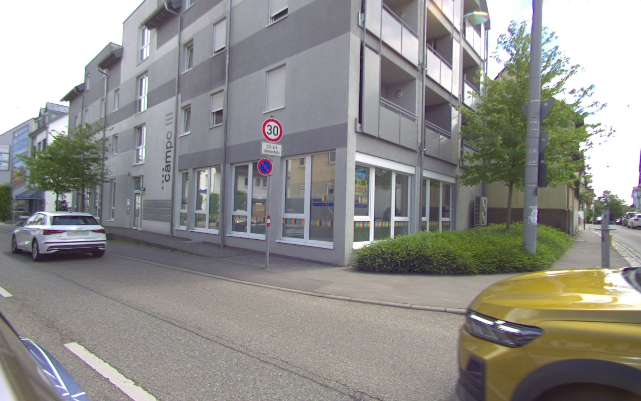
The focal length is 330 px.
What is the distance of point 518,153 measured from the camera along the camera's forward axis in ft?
37.0

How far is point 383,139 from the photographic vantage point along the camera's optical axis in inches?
393

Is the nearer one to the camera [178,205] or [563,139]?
[563,139]

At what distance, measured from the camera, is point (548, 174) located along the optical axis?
8623 millimetres

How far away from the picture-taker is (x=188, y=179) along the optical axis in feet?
47.9

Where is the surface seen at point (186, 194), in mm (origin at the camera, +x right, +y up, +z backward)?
(-6127, 196, -15770)

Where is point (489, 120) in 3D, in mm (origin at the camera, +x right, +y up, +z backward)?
(6730, 2945, -12873)

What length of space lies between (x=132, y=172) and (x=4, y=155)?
3744 centimetres

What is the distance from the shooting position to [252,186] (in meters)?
11.8

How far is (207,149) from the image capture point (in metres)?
13.6

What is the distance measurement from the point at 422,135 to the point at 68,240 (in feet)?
37.0

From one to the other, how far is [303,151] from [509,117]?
8798 mm

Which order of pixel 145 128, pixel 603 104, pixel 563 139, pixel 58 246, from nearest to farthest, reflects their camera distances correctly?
1. pixel 58 246
2. pixel 563 139
3. pixel 603 104
4. pixel 145 128

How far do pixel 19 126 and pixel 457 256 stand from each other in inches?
2172

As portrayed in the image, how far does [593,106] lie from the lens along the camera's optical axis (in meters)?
12.0

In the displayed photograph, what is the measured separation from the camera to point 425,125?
12.0 meters

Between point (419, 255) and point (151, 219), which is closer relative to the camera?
point (419, 255)

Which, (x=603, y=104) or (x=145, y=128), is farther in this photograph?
(x=145, y=128)

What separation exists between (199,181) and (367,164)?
8.34 metres

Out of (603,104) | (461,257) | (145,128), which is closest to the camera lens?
(461,257)

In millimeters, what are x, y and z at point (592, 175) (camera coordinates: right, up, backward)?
(9672, 789, -11629)

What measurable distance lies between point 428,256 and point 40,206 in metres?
46.5

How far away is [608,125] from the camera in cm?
1043
